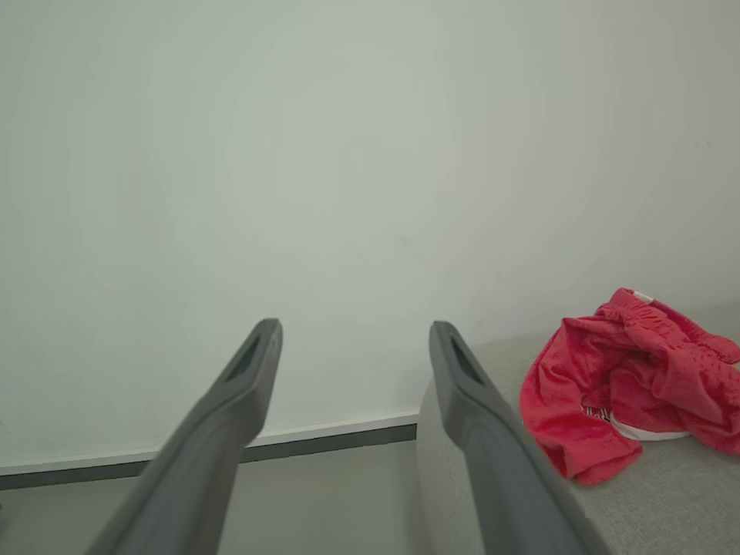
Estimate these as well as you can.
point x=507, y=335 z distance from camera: 75 centimetres
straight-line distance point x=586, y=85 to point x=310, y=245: 52 centimetres
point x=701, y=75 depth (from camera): 62 centimetres
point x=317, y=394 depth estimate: 76 centimetres
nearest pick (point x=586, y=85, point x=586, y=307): Point x=586, y=85
